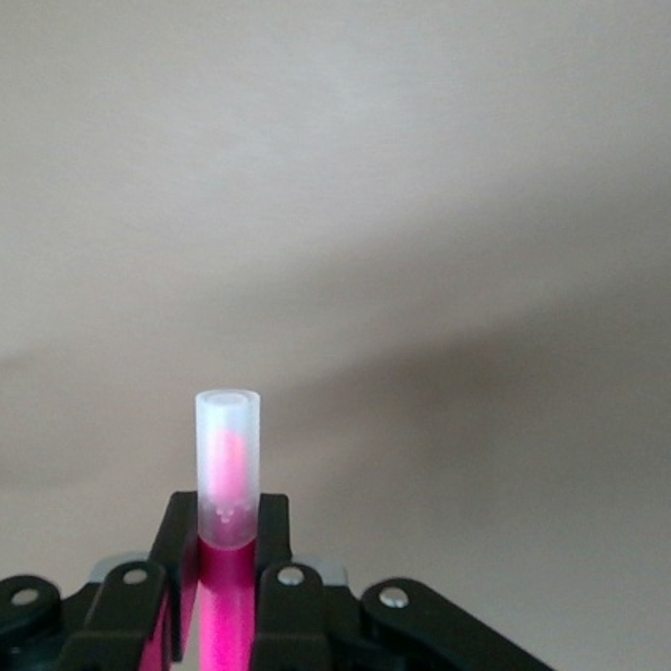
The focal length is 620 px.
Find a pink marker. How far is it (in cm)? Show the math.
Position in the image: (227, 413)
Opposite edges: (198, 530), (255, 530)
Size in the image = 255 − 198 = 57 px
Physical size ≈ 1.4 cm
Distance = focal length × physical size / size in the image = 620 × 1.4 / 57 = 15.2 cm
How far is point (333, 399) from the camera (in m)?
0.357
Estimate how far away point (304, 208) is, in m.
0.338
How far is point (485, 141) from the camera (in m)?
0.316
